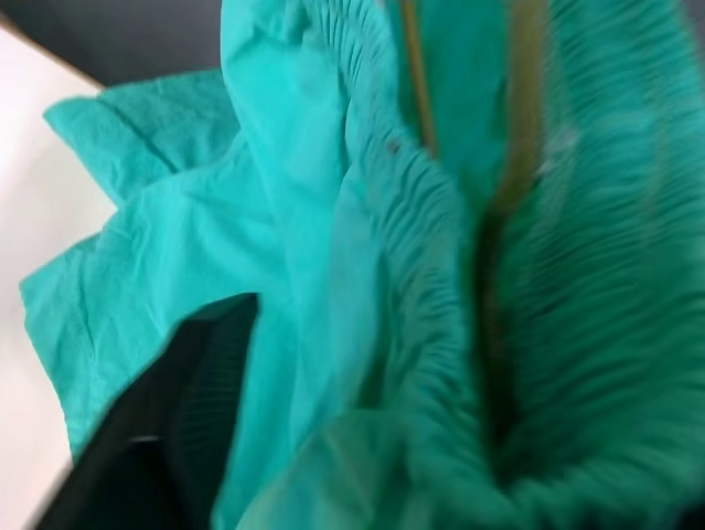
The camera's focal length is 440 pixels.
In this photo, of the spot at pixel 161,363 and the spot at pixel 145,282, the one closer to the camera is the spot at pixel 161,363.
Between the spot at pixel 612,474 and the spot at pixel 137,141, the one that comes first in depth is the spot at pixel 612,474.
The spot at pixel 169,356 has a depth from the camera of 7 cm.
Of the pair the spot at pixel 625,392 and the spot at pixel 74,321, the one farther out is the spot at pixel 74,321.
